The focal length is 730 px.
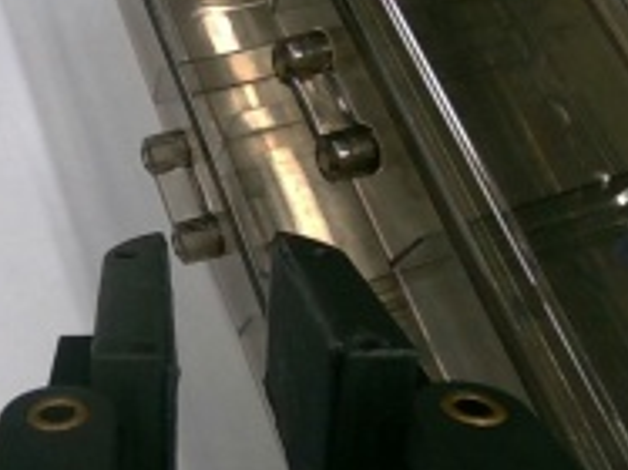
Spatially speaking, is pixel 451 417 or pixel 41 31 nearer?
pixel 451 417

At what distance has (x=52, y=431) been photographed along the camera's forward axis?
0.062 m

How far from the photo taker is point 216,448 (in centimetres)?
21.5

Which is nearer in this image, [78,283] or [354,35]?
[354,35]

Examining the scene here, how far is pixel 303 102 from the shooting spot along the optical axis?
165 mm

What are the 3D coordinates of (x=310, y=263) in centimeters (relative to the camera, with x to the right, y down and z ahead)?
(-0.1, 0.4, 9.5)

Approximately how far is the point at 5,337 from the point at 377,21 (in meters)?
0.140

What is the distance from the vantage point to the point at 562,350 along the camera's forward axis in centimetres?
12.2

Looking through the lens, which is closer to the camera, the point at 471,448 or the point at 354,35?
the point at 471,448

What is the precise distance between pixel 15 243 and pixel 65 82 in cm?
6.2

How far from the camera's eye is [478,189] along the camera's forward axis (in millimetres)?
142

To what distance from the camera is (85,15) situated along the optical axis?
0.841 feet

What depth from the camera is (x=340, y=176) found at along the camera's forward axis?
16.1 cm

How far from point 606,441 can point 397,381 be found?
0.151 ft

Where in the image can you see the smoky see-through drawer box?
(518, 125)

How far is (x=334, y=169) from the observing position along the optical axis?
15.9 centimetres

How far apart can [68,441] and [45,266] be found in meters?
0.170

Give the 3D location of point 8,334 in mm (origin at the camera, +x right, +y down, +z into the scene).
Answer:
(-92, 30, 209)
